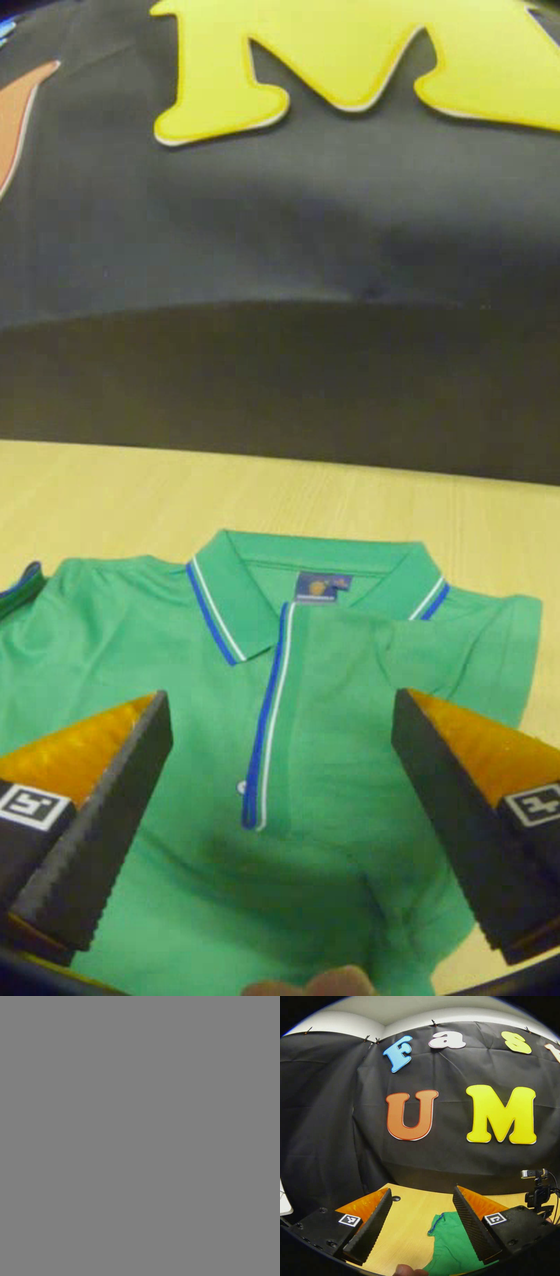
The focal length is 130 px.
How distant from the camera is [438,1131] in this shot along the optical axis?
56.6 centimetres

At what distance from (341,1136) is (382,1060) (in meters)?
0.653

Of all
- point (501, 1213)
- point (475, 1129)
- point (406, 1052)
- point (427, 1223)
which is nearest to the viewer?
point (501, 1213)

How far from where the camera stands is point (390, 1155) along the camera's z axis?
67.1cm

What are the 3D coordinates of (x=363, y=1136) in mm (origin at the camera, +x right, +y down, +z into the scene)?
(-359, -3, 731)

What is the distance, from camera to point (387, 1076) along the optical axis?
2.255 ft

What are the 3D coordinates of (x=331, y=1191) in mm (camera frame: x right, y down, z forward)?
(-555, 383, 553)

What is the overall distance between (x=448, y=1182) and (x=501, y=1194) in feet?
1.045

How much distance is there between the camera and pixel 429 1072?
581 millimetres

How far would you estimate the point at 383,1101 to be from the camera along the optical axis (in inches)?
27.39

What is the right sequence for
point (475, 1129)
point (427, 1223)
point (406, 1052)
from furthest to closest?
1. point (406, 1052)
2. point (475, 1129)
3. point (427, 1223)

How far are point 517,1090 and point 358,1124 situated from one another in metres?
0.925

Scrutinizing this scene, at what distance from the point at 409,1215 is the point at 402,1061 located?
0.941m

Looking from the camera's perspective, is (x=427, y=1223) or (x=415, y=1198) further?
(x=415, y=1198)

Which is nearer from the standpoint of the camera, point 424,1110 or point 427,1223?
point 427,1223

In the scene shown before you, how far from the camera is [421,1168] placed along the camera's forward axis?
0.605m

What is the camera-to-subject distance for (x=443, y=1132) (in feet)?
1.829

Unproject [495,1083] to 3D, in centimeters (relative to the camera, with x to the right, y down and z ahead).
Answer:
(34.4, -27.4, 44.5)

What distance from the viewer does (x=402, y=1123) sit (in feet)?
2.091

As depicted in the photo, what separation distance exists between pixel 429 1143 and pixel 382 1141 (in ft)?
0.905

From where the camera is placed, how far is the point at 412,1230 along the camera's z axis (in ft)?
1.110

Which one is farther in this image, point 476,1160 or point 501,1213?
point 476,1160

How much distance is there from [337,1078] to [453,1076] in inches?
28.30
